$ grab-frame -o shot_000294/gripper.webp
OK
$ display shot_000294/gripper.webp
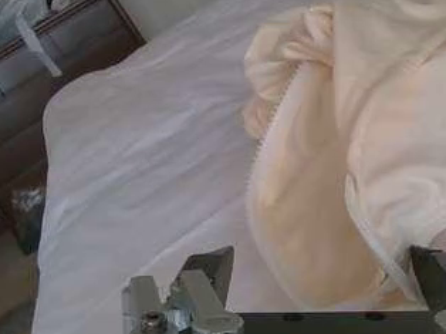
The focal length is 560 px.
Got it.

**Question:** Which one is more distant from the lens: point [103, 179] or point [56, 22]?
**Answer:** point [56, 22]

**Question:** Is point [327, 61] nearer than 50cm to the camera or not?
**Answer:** yes

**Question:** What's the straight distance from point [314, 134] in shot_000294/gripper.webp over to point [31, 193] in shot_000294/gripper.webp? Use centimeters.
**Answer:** 305

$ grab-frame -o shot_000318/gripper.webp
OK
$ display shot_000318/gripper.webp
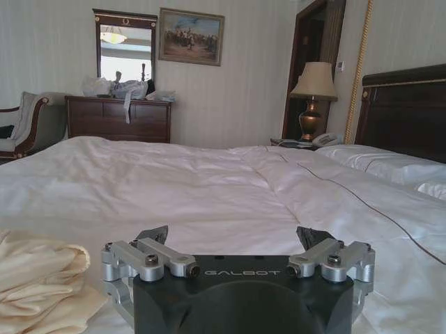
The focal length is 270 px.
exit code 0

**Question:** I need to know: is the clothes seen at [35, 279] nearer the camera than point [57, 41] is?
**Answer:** yes

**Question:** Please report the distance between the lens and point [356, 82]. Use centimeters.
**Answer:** 228

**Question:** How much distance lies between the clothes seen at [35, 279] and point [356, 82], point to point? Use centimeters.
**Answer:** 254

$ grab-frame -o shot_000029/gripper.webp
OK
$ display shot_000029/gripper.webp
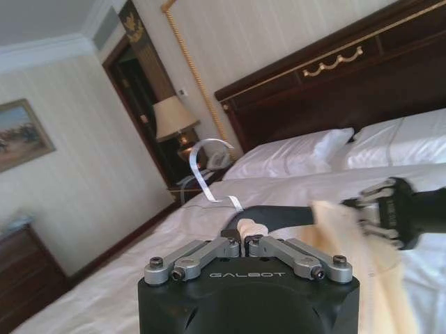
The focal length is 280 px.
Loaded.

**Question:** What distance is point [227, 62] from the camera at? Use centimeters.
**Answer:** 211

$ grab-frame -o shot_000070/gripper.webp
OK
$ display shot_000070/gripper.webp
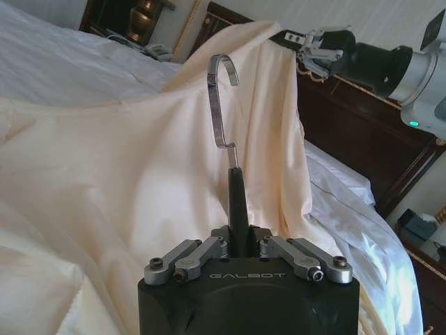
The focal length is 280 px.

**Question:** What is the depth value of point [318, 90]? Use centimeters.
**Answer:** 182

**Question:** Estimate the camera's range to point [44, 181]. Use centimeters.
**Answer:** 34

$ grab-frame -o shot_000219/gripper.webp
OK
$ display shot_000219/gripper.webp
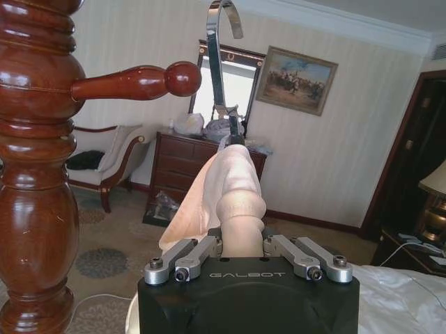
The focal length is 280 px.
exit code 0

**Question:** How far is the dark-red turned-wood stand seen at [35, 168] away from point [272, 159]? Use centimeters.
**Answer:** 328

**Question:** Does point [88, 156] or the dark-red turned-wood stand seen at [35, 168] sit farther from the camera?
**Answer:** point [88, 156]

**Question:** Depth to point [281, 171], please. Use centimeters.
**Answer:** 348

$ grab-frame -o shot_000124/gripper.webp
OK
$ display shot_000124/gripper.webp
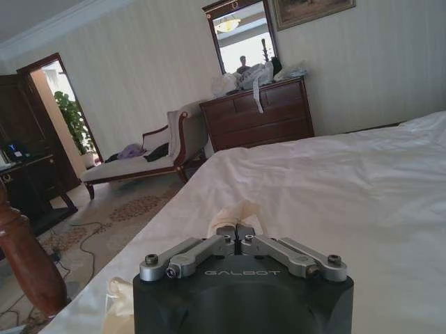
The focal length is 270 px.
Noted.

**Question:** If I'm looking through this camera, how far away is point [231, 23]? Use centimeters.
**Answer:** 315

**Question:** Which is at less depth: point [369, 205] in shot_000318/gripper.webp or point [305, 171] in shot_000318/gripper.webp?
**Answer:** point [369, 205] in shot_000318/gripper.webp

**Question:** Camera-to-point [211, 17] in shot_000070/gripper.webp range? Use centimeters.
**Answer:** 219

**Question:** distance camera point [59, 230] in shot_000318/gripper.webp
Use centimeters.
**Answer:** 56

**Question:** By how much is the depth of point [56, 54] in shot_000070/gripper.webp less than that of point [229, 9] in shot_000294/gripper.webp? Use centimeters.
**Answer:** 53

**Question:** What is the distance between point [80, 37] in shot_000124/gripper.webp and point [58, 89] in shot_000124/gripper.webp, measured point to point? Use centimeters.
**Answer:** 167

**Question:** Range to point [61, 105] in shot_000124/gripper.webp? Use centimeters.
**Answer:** 526

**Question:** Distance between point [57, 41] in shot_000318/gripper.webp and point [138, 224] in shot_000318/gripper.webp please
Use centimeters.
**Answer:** 365

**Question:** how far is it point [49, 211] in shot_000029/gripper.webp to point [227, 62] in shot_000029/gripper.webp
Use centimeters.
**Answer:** 248

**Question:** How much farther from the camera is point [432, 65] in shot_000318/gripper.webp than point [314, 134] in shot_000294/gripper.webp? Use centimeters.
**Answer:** 126

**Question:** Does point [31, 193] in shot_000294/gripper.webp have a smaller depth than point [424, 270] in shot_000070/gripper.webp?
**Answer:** no

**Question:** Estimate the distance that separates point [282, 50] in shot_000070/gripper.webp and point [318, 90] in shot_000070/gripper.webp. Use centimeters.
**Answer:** 156

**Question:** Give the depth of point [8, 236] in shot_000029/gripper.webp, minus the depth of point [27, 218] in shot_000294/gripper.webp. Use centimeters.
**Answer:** -67

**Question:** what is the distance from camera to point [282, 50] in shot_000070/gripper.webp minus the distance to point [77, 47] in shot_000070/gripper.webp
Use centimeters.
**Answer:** -75

